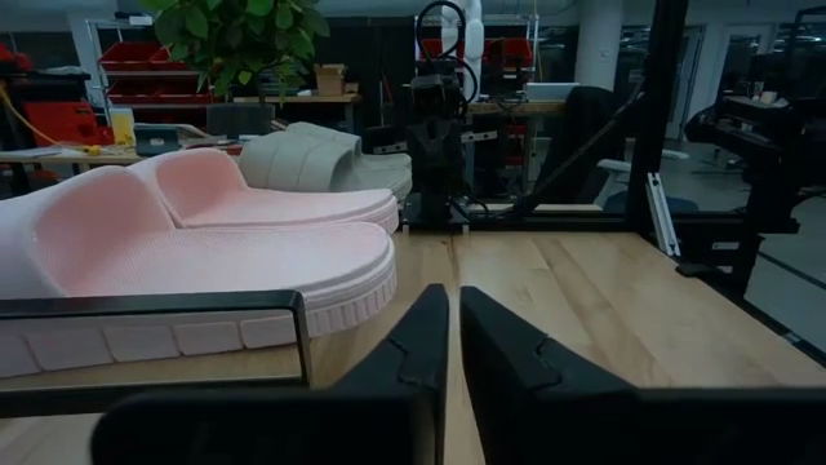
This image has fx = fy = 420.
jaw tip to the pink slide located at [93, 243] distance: 17.5 cm.
